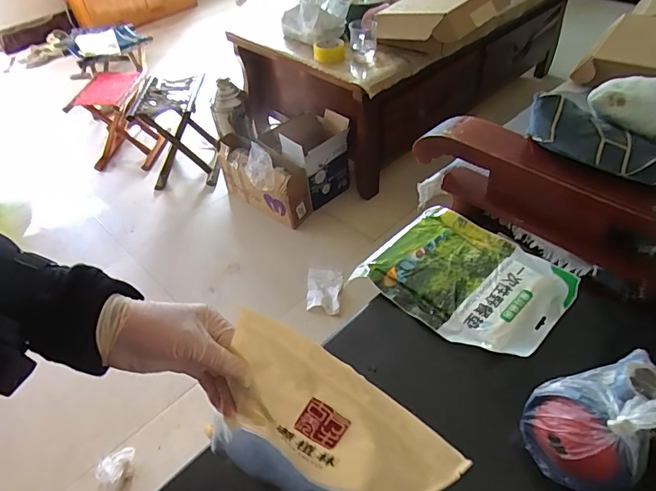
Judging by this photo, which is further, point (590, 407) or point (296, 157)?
point (296, 157)

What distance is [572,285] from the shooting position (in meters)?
0.726

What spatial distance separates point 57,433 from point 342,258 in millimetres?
984

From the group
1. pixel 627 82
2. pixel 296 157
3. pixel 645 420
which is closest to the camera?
pixel 645 420

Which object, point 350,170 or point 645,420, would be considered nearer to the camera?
point 645,420

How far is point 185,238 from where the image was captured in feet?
6.093

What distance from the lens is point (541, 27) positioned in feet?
6.621

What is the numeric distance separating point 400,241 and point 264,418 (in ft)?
1.608

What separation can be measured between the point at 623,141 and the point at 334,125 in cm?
103.5

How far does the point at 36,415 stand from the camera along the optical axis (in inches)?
44.73

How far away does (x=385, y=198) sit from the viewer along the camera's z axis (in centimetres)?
172.9

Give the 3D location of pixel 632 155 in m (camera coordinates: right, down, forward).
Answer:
(0.518, -0.153, 0.783)

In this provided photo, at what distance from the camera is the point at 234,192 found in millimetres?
1797

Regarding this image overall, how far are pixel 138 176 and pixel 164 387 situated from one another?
1.157 m

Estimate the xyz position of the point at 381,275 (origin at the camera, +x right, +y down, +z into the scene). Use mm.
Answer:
(92, 51, 778)

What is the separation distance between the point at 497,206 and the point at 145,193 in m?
1.510

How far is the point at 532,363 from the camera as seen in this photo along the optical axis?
0.640m

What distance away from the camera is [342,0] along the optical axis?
1642 mm

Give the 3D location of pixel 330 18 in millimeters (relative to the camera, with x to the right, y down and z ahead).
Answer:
(7, -776, 1563)

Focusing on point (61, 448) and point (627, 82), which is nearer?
point (627, 82)

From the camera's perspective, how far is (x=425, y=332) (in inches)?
27.75

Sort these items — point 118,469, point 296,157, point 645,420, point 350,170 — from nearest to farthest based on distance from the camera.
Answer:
point 645,420
point 118,469
point 296,157
point 350,170

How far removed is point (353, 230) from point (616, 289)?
87.6 centimetres
